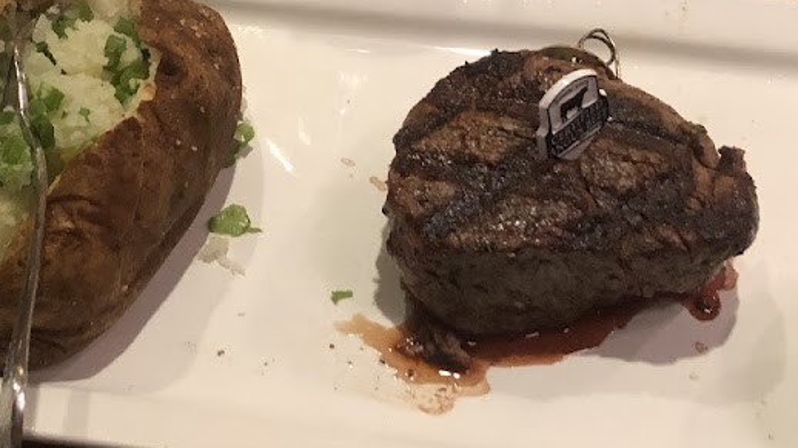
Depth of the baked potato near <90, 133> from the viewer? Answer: roughly 470 millimeters
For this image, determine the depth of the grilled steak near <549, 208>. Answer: roughly 461 millimeters
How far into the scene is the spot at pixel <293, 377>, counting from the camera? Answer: roughly 463 millimeters
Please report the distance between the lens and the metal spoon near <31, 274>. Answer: roughly 434 millimeters
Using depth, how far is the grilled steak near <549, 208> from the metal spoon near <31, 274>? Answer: roughly 146 millimeters
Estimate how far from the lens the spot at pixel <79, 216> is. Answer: roughly 449 millimeters
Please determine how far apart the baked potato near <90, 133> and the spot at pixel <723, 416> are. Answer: roughly 193 millimeters
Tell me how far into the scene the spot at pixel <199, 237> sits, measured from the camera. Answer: roughly 500 millimeters
